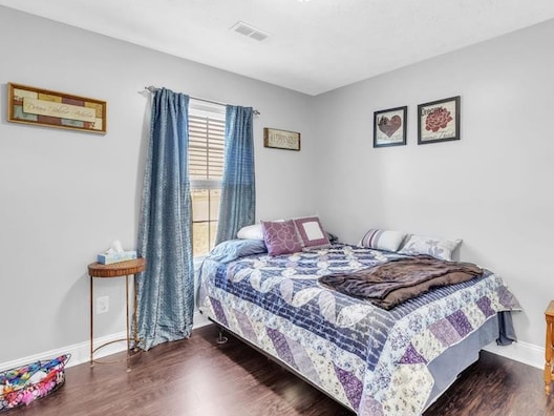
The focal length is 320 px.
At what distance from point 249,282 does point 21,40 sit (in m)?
2.33

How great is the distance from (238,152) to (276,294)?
170cm

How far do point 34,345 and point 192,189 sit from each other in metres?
1.66

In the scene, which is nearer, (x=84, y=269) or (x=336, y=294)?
(x=336, y=294)

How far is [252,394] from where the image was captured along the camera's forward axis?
2088mm

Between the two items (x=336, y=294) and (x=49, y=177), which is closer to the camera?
(x=336, y=294)

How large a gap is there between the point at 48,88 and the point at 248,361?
2.50 m

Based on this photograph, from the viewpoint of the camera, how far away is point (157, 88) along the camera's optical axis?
2847 mm

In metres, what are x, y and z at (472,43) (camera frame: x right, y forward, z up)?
(1.65, 2.60, 1.38)

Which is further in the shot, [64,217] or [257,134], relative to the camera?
[257,134]

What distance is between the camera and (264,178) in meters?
3.68

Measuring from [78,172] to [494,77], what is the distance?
11.1 feet

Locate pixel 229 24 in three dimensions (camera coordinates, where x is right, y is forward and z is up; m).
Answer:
(-0.35, 2.41, 1.37)

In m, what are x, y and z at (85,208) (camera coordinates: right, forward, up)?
(-1.48, 2.58, 0.00)

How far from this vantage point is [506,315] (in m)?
2.38

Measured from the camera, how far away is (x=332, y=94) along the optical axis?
3926mm

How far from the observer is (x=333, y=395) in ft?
5.78

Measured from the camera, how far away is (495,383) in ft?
6.92

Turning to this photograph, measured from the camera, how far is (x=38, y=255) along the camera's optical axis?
2.41 metres

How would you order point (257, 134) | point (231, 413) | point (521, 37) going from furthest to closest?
point (257, 134), point (521, 37), point (231, 413)

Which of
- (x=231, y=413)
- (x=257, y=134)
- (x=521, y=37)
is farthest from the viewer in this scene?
(x=257, y=134)

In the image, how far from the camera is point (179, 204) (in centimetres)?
289

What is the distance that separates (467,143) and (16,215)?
3512 millimetres
